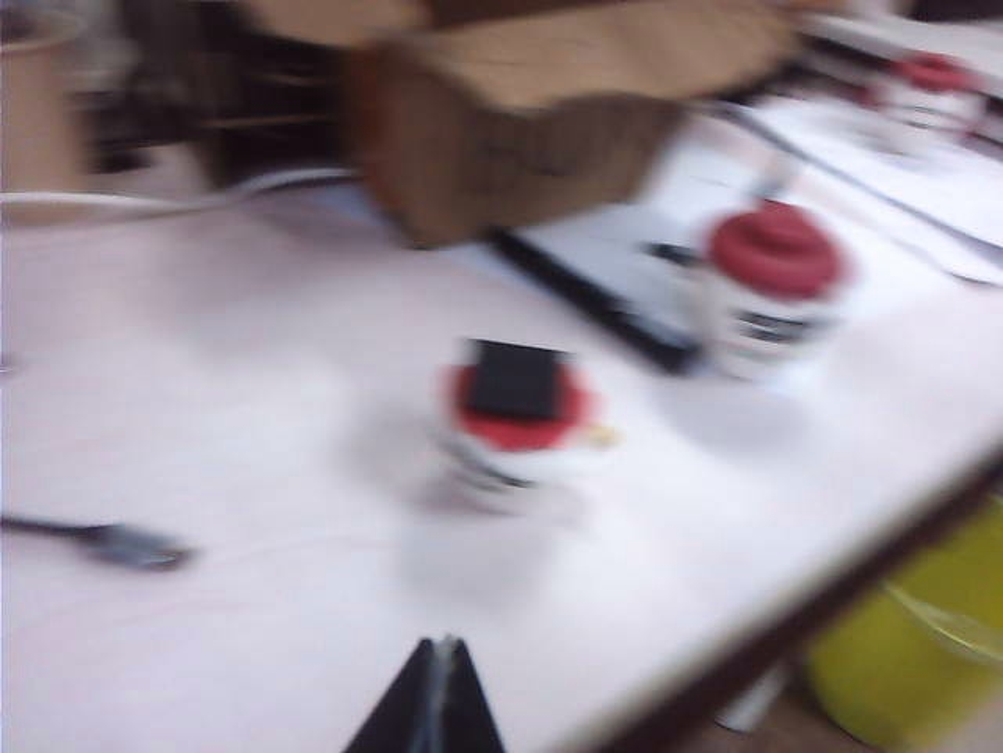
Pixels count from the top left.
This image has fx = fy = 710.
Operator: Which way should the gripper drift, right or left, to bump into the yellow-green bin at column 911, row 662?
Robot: Right.
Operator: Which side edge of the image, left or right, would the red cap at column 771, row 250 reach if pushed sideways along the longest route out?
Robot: Left.
